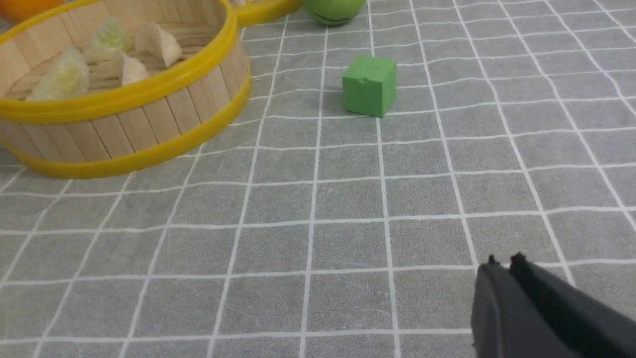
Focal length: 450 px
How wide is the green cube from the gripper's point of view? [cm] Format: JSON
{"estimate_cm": 4.6}
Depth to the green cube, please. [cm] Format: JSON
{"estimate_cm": 35.8}
